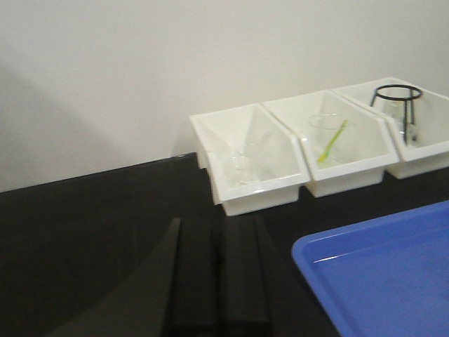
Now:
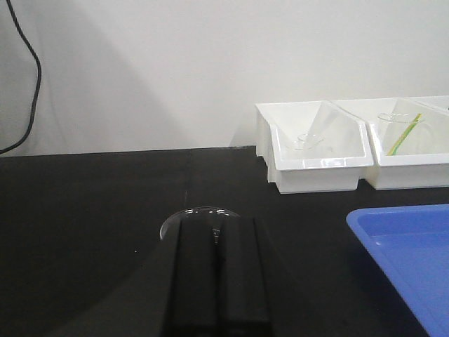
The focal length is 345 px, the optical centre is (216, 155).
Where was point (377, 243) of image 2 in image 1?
[318, 269]
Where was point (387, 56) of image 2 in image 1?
[312, 49]
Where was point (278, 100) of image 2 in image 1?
[213, 105]
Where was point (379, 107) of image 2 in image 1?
[309, 103]
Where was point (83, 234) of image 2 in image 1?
[31, 311]
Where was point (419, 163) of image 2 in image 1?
[350, 171]
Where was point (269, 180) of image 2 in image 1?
[216, 202]
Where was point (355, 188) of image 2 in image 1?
[296, 199]
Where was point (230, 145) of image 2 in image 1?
[172, 155]
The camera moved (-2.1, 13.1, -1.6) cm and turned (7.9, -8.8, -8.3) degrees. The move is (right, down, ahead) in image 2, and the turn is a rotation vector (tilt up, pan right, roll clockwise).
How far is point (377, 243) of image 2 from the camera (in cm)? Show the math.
In image 1: (318, 269)
Lens distortion: small
Corrected for the turn = (318, 269) rotated by (-7.9, 8.8, 8.3) degrees = (363, 353)
Disparity in y = 353 - 243 = 110 px
Pixels from centre = 353 - 155 = 198 px
Depth = (focal length * move down - pixels from centre * move ahead) / disparity = (345 * 13.1 - 198 * (-1.6)) / 110 = (4519.5 - (-316.8)) / 110 = 4836.3 / 110 = 44.0 cm
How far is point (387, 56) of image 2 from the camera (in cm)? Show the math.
In image 1: (312, 49)
Lens distortion: small
Corrected for the turn = (312, 49) rotated by (-7.9, 8.8, 8.3) degrees = (380, 114)
Disparity in y = 114 - 56 = 58 px
Pixels from centre = 114 - 155 = -41 px
Depth = (focal length * move down - pixels from centre * move ahead) / disparity = (345 * 13.1 - (-41) * (-1.6)) / 58 = (4519.5 - 65.6) / 58 = 4453.9 / 58 = 76.8 cm
